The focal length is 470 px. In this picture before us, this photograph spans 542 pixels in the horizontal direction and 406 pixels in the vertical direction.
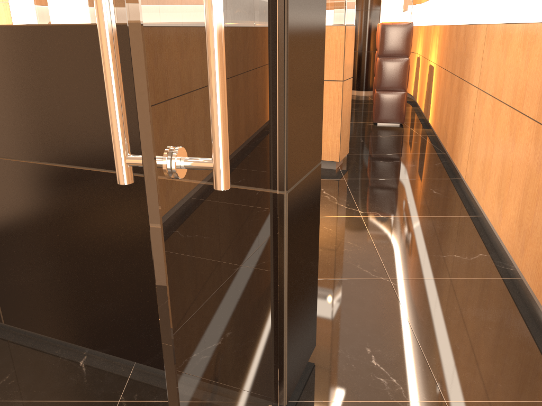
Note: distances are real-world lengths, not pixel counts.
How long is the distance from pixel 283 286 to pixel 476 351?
1.15m

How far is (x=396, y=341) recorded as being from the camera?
2.28 meters

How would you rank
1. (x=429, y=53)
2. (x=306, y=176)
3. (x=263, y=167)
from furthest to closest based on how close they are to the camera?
(x=429, y=53) → (x=306, y=176) → (x=263, y=167)

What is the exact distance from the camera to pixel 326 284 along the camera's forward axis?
2787mm

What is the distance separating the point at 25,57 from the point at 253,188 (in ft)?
3.76

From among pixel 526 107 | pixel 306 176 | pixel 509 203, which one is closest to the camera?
pixel 306 176

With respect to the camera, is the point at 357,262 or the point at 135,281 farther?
the point at 357,262

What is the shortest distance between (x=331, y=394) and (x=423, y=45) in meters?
7.69

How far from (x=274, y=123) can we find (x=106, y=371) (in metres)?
1.42

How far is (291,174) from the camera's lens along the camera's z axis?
5.03ft

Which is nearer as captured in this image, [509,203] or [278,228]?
[278,228]

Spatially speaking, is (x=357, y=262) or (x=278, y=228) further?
(x=357, y=262)

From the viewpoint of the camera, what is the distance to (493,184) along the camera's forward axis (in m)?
3.37

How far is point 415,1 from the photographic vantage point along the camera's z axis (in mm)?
9463

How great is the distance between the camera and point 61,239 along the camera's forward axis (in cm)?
199

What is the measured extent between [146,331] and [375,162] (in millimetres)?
3879

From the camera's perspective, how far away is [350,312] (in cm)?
252

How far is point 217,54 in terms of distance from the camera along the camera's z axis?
1.97 feet

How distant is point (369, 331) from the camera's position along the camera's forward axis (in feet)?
7.72

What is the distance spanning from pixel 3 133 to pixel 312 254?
135 centimetres

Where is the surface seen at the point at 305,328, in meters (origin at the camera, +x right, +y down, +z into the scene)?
(0.14, 0.52, 1.95)

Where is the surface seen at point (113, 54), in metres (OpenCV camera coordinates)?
(-0.21, -0.20, 0.63)

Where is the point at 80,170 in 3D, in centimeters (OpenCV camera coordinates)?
(-74, -13, 182)
